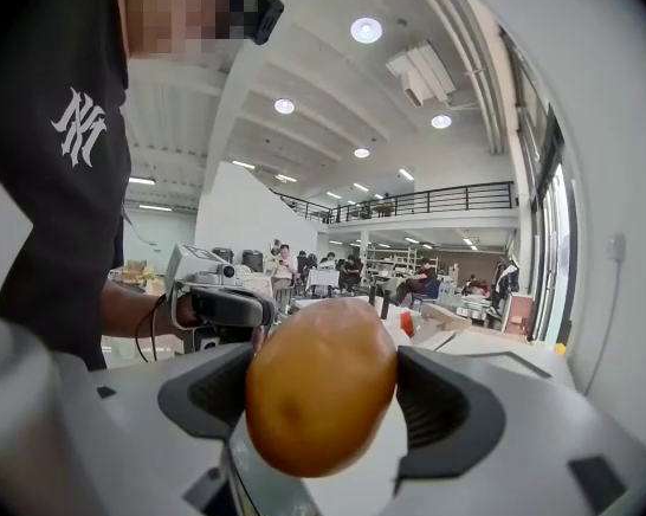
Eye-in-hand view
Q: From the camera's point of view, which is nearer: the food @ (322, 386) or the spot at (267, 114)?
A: food @ (322, 386)
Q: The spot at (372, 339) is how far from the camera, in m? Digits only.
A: 0.094
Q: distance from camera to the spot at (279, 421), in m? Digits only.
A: 0.070
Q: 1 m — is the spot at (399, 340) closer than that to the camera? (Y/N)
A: Y
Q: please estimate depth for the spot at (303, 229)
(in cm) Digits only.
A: 637.0
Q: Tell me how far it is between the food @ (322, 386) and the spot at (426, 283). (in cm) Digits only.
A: 420.3
